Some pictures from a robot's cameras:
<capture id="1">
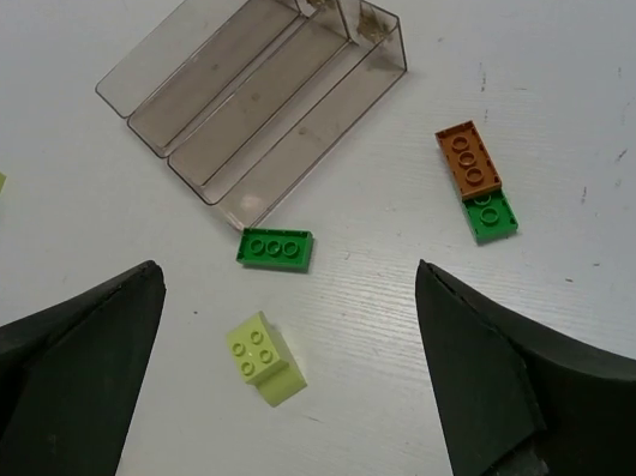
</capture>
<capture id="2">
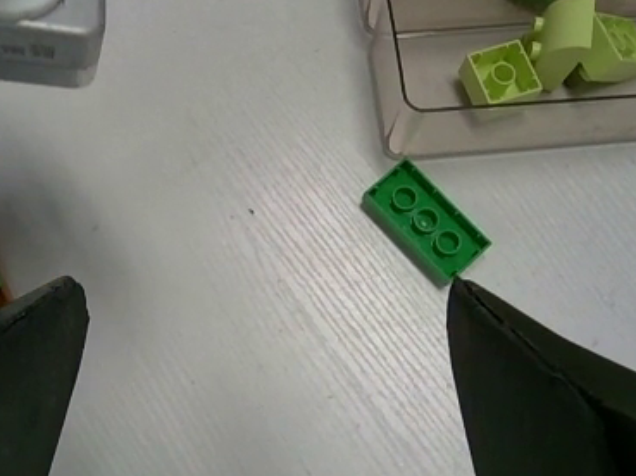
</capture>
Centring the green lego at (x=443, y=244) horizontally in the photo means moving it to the left.
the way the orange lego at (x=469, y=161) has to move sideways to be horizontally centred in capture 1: left.
